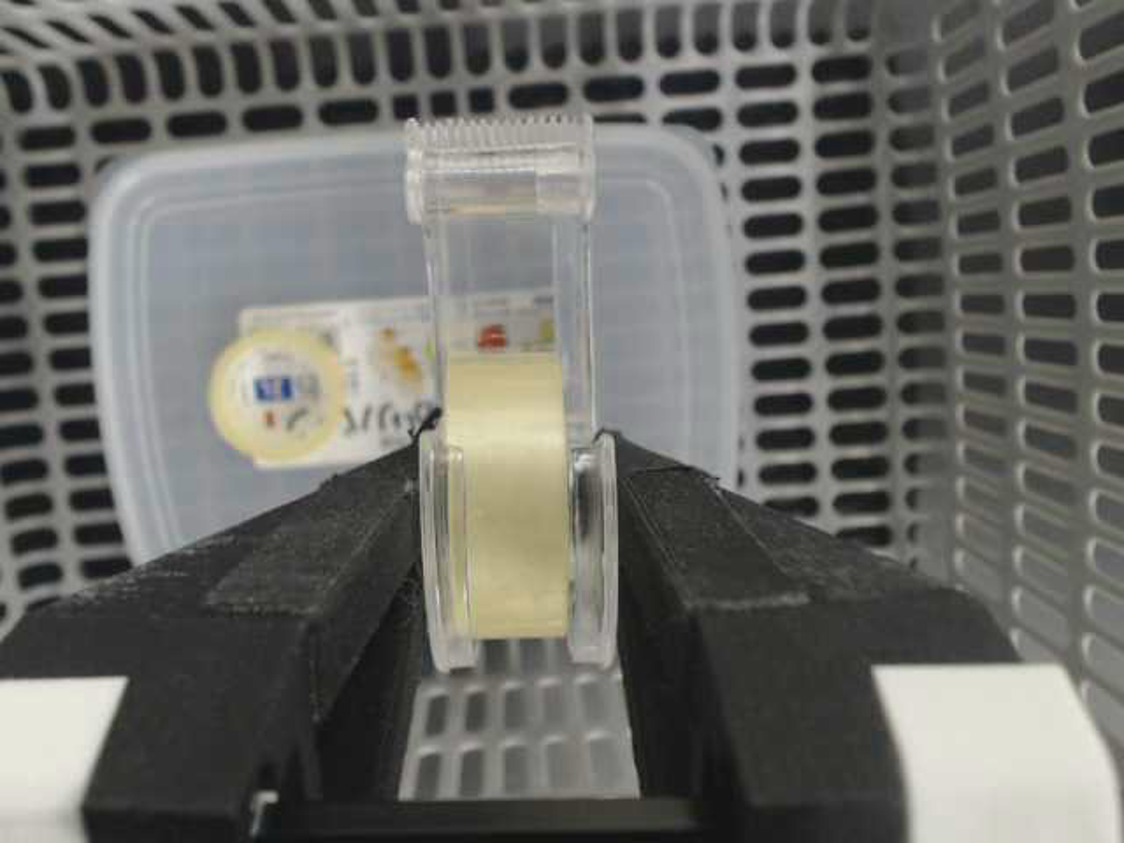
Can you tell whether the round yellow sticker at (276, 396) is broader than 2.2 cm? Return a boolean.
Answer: True
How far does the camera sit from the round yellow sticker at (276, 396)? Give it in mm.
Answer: About 369 mm
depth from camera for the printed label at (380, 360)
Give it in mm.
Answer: About 369 mm
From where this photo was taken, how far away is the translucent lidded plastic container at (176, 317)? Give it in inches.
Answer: About 14.3 in
